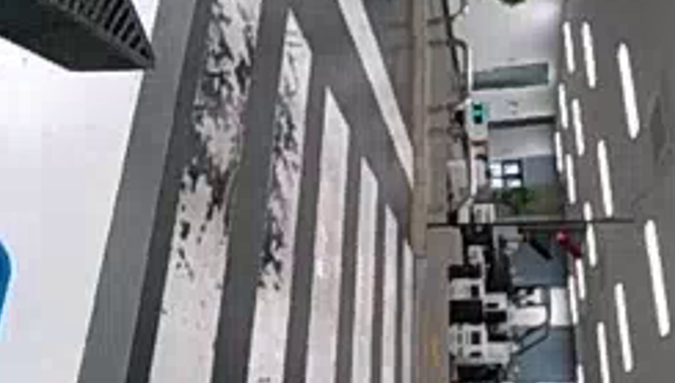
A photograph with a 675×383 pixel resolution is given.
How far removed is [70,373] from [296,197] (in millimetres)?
2826

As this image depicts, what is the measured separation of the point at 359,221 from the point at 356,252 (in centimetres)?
25.8

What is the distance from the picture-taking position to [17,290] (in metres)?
0.506

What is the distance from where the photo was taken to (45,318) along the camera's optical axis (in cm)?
53.1

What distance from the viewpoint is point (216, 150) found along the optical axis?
2514mm

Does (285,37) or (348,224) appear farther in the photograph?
(348,224)

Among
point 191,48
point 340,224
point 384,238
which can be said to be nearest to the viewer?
point 191,48

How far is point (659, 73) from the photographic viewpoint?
20.130 ft

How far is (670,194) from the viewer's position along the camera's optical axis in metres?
5.834

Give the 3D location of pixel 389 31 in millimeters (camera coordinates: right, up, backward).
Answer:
(589, 1759, -6714)

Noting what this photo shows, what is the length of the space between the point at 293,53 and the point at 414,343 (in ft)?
13.916

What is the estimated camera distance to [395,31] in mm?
7012

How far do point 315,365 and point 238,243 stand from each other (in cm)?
116.9

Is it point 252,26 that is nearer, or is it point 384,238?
point 252,26

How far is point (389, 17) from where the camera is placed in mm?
6771

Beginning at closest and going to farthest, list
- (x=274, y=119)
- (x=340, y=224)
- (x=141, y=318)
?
(x=141, y=318), (x=274, y=119), (x=340, y=224)

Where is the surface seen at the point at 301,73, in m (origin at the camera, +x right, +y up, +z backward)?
(-0.207, 0.701, -3.636)

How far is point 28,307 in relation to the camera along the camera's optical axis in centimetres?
51.4

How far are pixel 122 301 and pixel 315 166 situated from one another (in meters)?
2.029

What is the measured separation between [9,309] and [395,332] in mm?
5372

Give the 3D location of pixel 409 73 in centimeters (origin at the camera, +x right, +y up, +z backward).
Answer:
(93.7, 152.5, -781.7)

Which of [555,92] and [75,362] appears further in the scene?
[555,92]

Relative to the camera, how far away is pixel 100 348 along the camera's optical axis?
172.6 cm
